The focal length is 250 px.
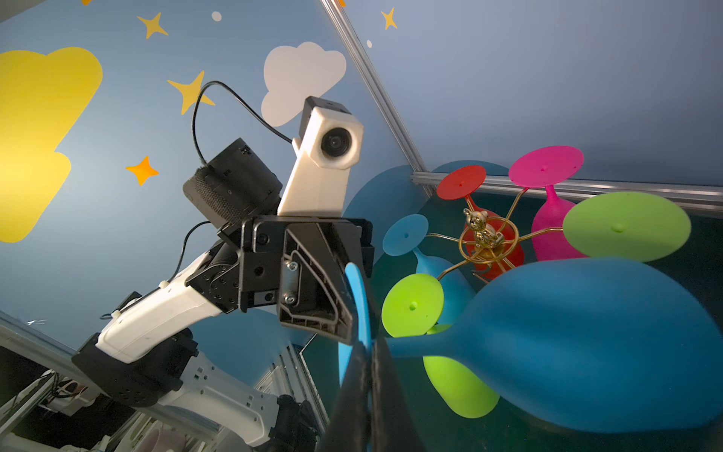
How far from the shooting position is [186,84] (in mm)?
617

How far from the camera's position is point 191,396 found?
38.4 centimetres

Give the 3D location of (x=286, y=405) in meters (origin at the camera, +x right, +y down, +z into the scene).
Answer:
(-0.153, 0.370, 0.504)

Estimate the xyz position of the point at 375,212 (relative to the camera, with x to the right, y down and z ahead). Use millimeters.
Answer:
(46, 19, 928)

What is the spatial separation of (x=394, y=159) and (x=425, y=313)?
72.8cm

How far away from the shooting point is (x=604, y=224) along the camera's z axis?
225 mm

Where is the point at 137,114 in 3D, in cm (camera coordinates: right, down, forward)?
(-52.0, -19.8, 58.3)

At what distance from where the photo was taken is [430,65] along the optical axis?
0.651m

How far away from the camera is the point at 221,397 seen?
16.27 inches

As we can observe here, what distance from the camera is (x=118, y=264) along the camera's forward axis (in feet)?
1.978

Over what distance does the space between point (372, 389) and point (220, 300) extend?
0.884ft

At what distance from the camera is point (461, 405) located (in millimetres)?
303

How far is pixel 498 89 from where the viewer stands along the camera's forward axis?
56.5cm

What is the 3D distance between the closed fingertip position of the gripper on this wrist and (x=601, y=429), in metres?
0.106

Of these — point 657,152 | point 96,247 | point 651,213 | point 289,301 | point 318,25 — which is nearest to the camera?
point 289,301

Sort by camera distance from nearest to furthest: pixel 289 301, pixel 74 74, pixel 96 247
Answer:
pixel 289 301
pixel 74 74
pixel 96 247

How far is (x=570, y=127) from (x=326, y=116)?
0.572 meters

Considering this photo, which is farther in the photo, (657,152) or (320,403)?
(320,403)

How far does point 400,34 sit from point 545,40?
1.116ft

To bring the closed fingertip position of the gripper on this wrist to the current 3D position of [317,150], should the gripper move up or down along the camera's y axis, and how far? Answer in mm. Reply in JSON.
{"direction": "up", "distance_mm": 85}

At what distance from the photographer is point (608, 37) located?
0.386m

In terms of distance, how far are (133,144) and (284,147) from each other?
341mm

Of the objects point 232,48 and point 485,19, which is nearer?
point 485,19

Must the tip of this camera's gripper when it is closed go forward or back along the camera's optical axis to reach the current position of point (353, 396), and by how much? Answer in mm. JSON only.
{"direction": "back", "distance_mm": 28}

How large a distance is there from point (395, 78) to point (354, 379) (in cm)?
81.9

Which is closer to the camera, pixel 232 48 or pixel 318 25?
pixel 232 48

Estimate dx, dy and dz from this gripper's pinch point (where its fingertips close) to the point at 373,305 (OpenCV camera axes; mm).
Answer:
(6, -3, 36)
